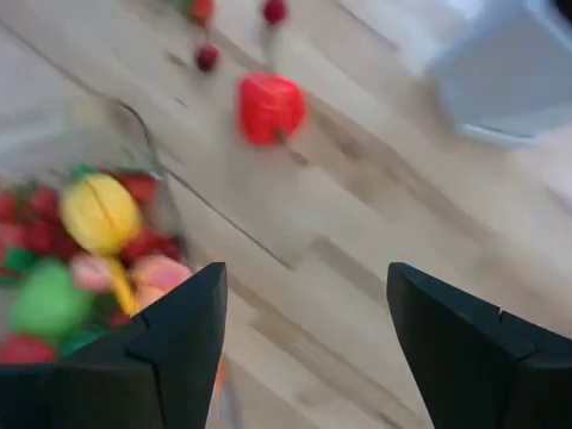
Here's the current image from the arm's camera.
1. lateral delta fingertips to the glossy red toy fruit at pixel (22, 349)
Give it in meters.
Lining my fingers up with the glossy red toy fruit at pixel (22, 349) takes a sideways move of 0.187 m to the left.
2. How far away from the viewer does the glossy red toy fruit at pixel (22, 349) sit (meters)?
The glossy red toy fruit at pixel (22, 349) is at a depth of 0.261 m.
3. Hand frame: the glossy red toy fruit at pixel (22, 349)'s up/down offset from the tool axis (meters)?
The up/down offset of the glossy red toy fruit at pixel (22, 349) from the tool axis, in the end effector's frame, is 0.124 m down.
